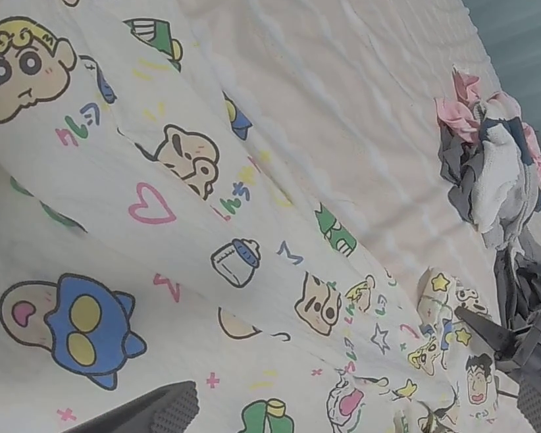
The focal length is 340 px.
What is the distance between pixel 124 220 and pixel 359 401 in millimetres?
210

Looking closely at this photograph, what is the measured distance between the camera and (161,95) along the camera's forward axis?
0.184 metres

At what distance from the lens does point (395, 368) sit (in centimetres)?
24.9

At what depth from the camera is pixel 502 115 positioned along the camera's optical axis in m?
0.529

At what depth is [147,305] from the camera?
0.150 m

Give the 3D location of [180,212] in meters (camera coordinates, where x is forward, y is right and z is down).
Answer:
(0.171, -0.045, -0.002)

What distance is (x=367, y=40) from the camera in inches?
14.83

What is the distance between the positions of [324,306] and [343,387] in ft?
0.212

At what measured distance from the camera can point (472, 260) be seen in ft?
1.588

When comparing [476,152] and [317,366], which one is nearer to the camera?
[317,366]

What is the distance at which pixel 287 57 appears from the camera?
27.8 cm

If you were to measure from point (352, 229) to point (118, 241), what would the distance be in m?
0.198

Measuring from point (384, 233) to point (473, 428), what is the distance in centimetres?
27.1

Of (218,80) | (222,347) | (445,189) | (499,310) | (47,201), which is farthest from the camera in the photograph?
(499,310)

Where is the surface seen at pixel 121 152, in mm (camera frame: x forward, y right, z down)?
(158, -70, -29)

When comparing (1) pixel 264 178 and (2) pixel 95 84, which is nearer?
(2) pixel 95 84

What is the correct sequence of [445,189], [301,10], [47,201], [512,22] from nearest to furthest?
1. [47,201]
2. [301,10]
3. [445,189]
4. [512,22]

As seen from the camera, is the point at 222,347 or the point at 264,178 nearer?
the point at 222,347

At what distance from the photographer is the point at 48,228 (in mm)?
130

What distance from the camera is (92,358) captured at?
13.3 cm

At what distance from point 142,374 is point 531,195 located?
25.86 inches

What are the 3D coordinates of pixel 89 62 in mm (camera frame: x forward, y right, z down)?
(150, -88, -71)

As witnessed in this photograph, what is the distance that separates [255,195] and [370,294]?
127mm
